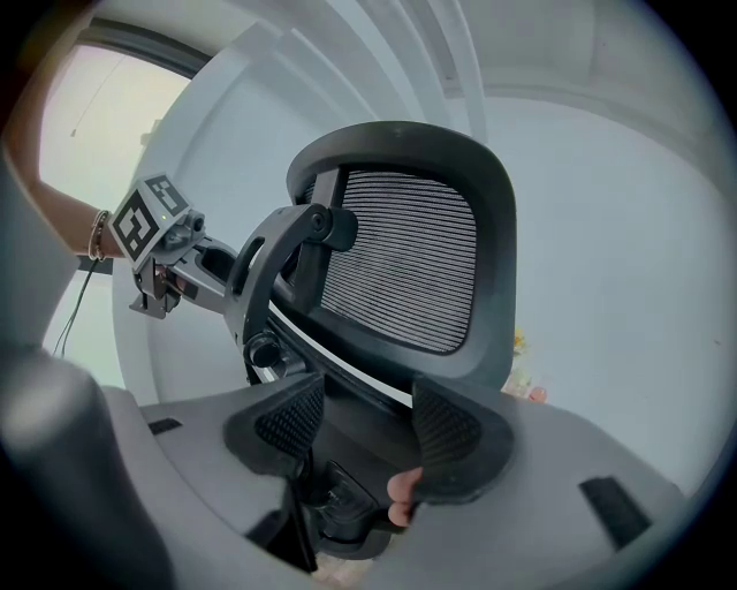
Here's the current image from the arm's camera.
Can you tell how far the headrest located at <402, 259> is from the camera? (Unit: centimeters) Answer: 11.3
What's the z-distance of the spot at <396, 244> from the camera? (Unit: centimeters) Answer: 11.3
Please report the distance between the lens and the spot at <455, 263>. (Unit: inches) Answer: 4.2
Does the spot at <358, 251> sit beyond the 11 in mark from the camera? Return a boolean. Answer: false
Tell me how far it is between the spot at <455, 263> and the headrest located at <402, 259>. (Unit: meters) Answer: 0.035
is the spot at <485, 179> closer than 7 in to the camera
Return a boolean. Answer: true
